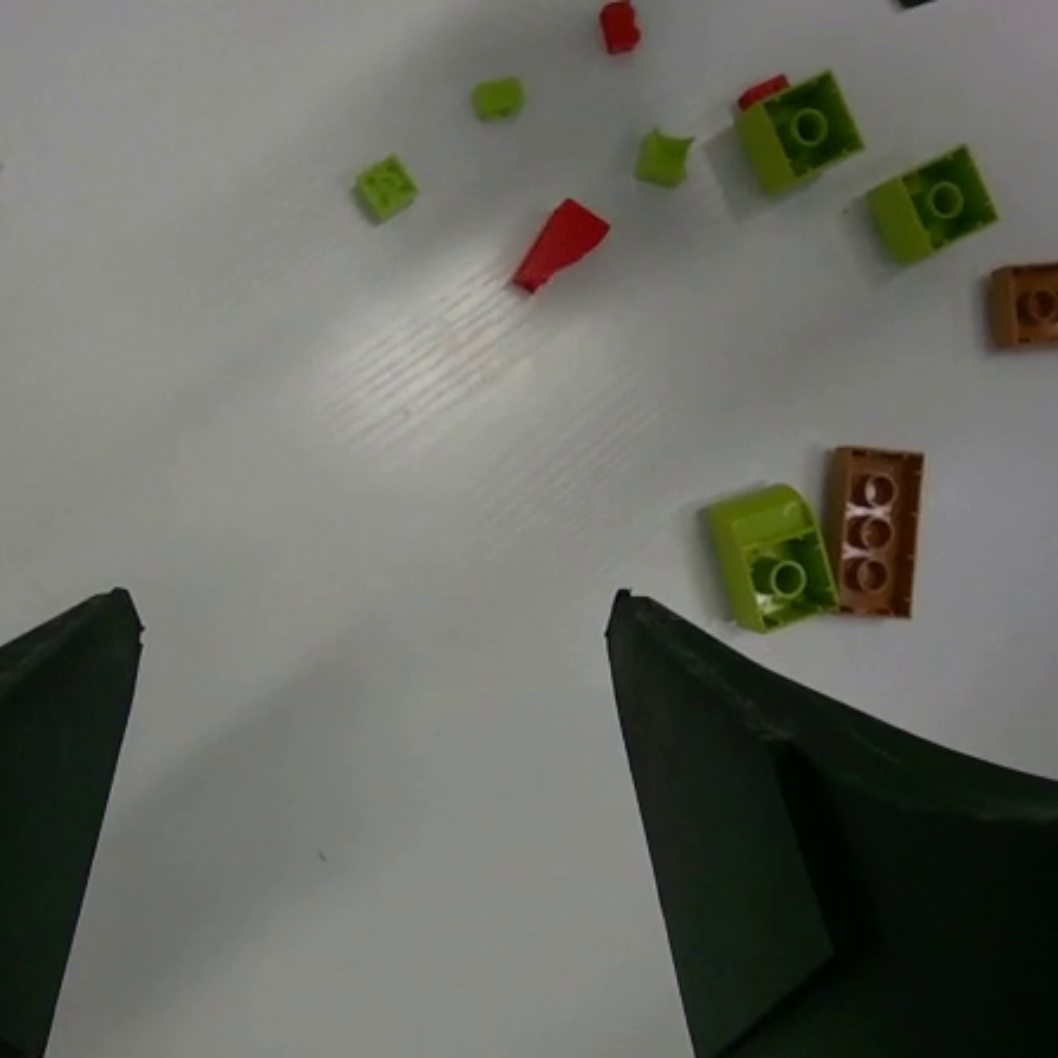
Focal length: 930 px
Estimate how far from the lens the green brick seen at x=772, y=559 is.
33.5 cm
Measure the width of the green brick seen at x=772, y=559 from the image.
3.7 cm
